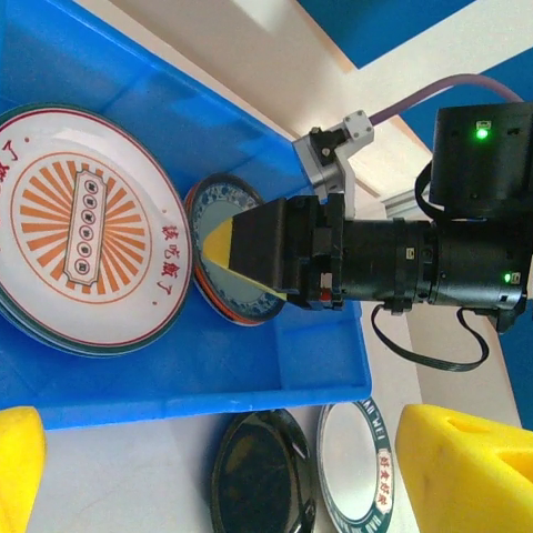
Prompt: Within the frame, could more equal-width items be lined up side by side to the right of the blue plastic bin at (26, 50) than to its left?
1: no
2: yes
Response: 2

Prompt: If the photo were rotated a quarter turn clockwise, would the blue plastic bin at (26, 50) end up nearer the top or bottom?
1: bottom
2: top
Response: 2

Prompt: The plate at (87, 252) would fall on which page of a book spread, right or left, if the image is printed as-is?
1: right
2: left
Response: 2

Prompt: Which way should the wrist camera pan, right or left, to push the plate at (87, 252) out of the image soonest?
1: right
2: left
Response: 1

